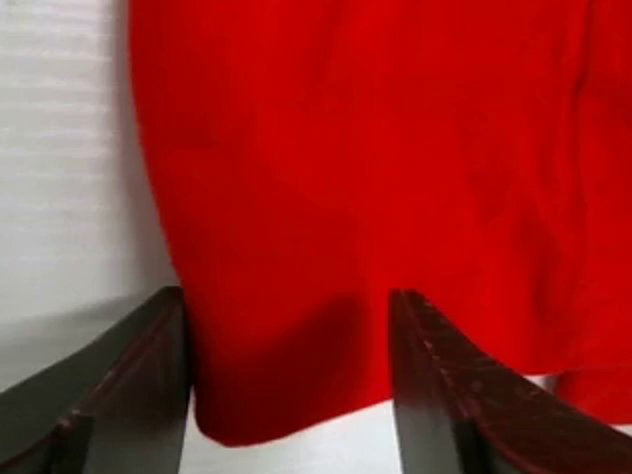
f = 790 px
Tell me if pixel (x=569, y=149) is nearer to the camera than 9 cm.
no
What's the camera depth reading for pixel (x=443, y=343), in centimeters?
around 11.1 cm
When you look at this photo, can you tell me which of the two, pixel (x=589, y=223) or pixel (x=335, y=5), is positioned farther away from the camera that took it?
pixel (x=589, y=223)
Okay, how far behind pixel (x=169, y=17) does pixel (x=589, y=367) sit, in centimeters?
around 6.6 cm
